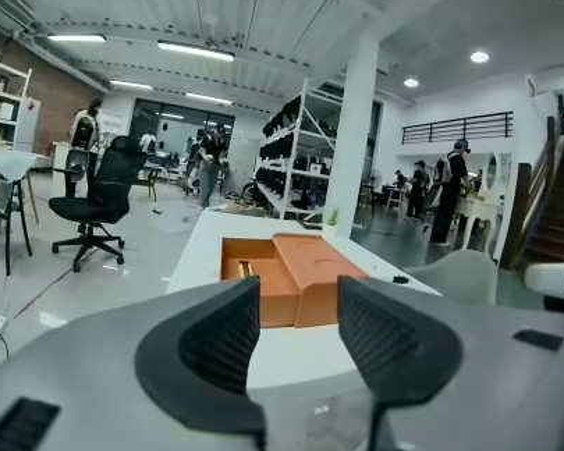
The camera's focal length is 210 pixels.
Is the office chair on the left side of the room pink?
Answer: No, it's black.
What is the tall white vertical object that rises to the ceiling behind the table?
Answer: A pillar
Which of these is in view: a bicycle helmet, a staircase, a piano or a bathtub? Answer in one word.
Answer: Staircase
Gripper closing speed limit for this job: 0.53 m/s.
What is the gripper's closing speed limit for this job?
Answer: 0.53 m/s
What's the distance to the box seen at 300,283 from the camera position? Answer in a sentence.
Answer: In camera coordinates, the box seen at 300,283 has a depth of 0.34 m.
